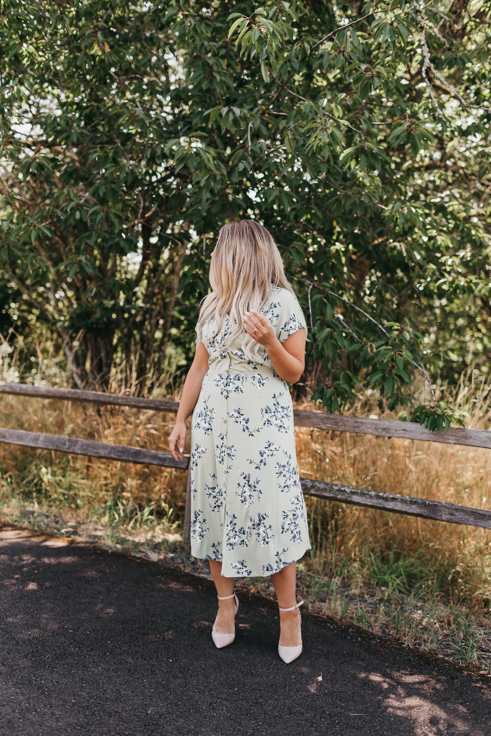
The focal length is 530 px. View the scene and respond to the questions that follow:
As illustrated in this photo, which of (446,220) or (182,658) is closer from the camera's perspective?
(182,658)

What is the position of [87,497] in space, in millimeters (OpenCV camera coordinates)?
(-1363, 1116, 4570)

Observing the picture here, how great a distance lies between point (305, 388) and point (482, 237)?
205 centimetres

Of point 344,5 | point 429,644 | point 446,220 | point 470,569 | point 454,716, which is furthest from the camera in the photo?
point 446,220

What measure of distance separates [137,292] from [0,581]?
334cm

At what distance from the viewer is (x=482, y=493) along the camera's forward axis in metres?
3.62

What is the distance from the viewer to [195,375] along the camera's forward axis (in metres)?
2.73

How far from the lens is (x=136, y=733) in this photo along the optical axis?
199 cm

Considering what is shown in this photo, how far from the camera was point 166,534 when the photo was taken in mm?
4086

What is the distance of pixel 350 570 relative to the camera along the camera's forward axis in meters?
3.48

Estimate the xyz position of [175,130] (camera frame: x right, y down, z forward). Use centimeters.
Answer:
(-52, -176, 392)

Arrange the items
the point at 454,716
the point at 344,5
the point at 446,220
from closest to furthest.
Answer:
the point at 454,716, the point at 344,5, the point at 446,220

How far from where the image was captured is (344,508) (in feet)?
12.6

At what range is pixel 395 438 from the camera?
4082 mm

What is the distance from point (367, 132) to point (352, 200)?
1.34 ft

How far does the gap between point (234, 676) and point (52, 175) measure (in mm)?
4188

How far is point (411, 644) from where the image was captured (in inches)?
108

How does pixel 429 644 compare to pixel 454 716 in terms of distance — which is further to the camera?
pixel 429 644

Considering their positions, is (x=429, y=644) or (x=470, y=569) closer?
(x=429, y=644)

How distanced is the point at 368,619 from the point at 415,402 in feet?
7.87

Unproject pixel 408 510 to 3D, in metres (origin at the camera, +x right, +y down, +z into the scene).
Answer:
(0.99, 0.86, 3.21)

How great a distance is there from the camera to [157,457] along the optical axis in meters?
4.04

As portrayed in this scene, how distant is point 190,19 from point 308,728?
3662 mm
